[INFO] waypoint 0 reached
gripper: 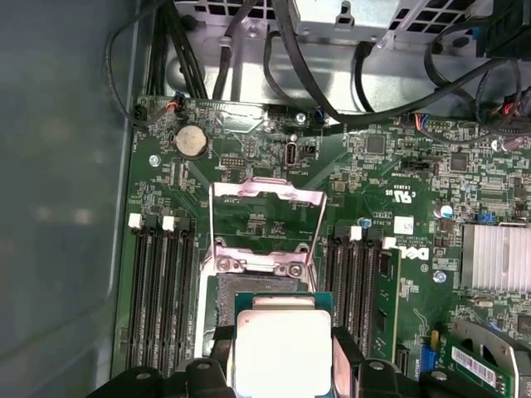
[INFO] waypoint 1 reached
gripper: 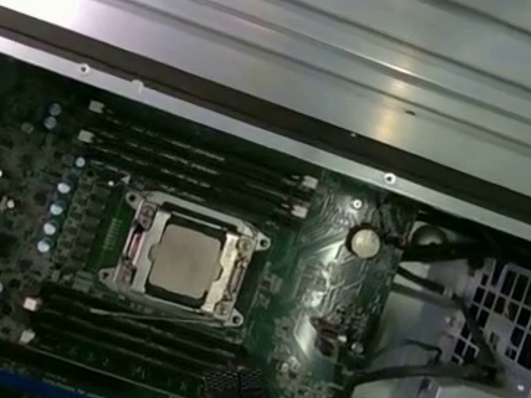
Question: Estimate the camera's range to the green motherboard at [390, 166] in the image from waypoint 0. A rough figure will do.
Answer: Roughly 22 centimetres.

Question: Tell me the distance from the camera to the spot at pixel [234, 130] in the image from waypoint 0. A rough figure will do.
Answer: Close to 22 centimetres.

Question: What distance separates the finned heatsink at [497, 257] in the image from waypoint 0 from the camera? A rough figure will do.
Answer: Estimated at 21 centimetres.

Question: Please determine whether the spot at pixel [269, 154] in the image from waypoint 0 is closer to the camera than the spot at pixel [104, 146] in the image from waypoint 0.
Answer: No

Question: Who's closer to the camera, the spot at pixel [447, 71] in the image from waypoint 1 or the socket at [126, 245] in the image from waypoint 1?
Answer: The socket at [126, 245] in the image from waypoint 1 is nearer.

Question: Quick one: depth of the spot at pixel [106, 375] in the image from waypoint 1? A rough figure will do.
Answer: The depth is 39 centimetres.

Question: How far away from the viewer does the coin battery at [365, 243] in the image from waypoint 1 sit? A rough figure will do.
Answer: Depth: 41 centimetres.

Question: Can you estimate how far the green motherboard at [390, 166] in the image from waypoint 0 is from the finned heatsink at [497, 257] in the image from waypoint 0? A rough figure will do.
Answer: It comes to 9 centimetres.

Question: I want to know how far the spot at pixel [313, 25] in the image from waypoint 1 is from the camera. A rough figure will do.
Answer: About 42 centimetres from the camera.

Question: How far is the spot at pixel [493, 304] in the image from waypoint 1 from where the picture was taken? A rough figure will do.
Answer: Looks like 42 centimetres.

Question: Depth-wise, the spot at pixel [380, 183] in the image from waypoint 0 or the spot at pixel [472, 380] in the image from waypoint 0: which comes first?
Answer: That would be the spot at pixel [472, 380] in the image from waypoint 0.

